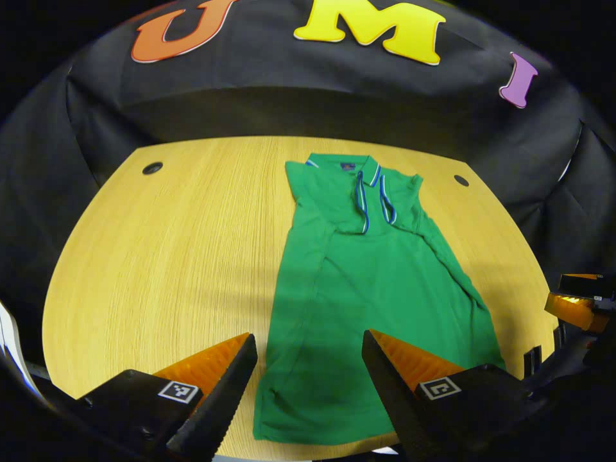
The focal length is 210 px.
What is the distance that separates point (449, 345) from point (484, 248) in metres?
0.217

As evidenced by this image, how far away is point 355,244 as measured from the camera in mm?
245

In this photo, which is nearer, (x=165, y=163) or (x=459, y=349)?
(x=459, y=349)

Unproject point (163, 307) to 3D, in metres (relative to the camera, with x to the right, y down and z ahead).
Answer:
(-0.163, 0.096, 0.174)

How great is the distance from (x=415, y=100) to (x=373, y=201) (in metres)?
0.312

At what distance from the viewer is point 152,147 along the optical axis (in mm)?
354

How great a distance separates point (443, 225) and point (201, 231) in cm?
36.3

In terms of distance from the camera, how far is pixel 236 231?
0.247 metres

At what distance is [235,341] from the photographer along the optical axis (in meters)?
0.107

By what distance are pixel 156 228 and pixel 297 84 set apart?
384 mm

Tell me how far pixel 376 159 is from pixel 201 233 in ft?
1.150

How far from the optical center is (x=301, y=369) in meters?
0.156

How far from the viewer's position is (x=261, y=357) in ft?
0.529

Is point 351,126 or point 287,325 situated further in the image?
point 351,126

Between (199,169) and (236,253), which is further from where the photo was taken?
(199,169)

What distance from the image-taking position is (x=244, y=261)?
22.3cm

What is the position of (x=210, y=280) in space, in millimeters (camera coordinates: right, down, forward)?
(-108, 61, 204)

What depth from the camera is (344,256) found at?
0.770 ft

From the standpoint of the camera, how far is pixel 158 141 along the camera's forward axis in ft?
1.158

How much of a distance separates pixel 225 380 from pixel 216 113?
0.482 metres

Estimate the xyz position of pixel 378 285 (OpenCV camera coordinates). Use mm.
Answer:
(79, 69, 215)
